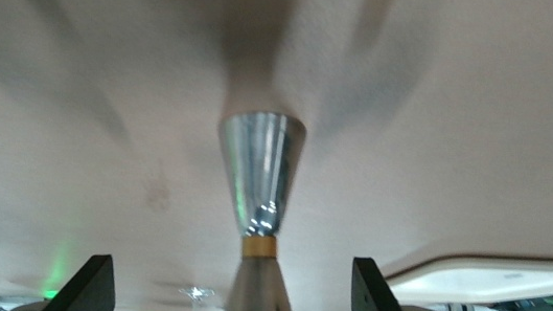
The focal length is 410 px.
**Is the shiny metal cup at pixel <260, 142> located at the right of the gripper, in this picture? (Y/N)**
Y

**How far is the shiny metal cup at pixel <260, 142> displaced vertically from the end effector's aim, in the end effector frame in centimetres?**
Up by 5.5 centimeters

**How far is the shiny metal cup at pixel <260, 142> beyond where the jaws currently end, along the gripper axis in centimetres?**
1.1 centimeters

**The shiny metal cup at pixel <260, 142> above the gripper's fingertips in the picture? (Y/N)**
Y

